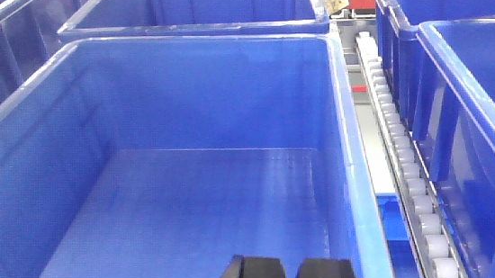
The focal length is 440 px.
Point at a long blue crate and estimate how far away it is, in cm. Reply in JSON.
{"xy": [111, 14], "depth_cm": 68.9}
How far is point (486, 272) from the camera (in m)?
0.40
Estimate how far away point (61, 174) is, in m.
0.48
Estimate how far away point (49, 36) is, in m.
0.75
